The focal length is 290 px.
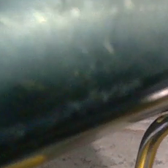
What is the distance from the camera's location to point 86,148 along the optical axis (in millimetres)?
108

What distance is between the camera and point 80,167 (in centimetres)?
10.6

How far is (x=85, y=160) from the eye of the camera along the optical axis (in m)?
0.107

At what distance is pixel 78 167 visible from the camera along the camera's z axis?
0.106 meters

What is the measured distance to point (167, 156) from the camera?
0.111 metres

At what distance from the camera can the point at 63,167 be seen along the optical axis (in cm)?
10.6

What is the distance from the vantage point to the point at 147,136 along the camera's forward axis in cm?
6.1

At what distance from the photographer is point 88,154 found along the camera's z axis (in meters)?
0.108
